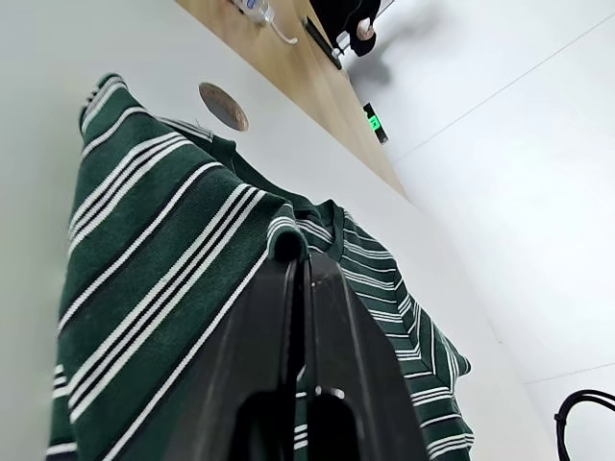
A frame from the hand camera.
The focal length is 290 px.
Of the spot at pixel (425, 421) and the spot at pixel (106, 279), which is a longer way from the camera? spot at pixel (425, 421)
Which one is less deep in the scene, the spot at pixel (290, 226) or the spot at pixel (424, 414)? spot at pixel (290, 226)
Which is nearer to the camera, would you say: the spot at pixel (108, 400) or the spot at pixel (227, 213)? spot at pixel (108, 400)
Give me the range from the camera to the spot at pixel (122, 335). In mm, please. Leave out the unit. 104
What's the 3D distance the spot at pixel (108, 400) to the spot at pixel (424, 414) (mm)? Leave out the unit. 229
